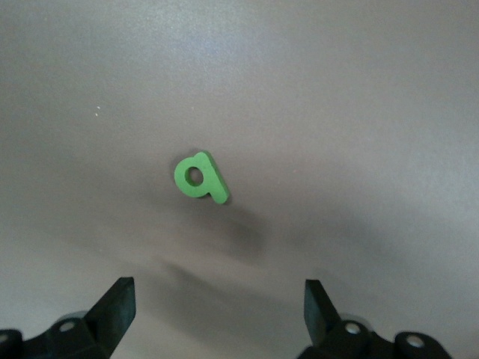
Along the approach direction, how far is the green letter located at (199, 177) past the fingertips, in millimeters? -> around 17 mm
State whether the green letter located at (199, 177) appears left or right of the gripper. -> left
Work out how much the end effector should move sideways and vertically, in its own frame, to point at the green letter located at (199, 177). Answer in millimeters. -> left: 14 mm, up: 60 mm
